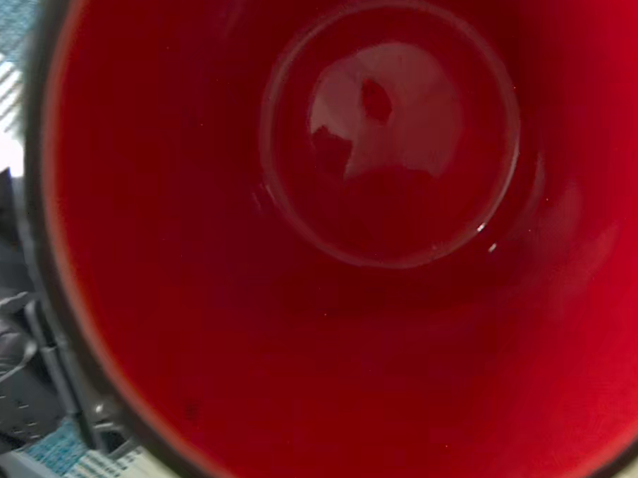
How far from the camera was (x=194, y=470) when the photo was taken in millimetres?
65

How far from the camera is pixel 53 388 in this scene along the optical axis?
0.310m

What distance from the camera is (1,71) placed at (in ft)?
2.148

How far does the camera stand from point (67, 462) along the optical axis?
2.661 ft

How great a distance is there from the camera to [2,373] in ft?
1.037

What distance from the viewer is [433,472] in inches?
2.80

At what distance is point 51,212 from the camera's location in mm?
64

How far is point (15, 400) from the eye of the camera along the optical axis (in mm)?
321
